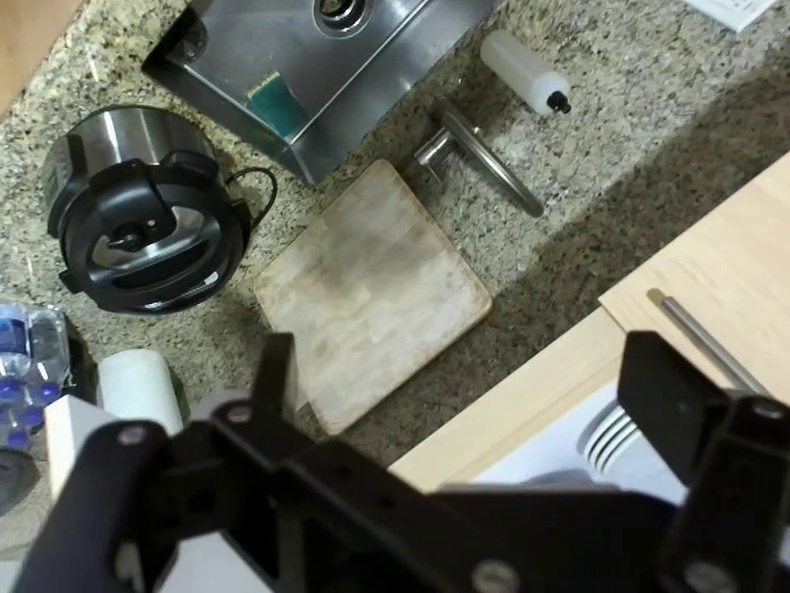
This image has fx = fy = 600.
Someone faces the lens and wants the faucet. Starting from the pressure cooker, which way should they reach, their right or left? left
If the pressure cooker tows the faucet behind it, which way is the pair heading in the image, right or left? left
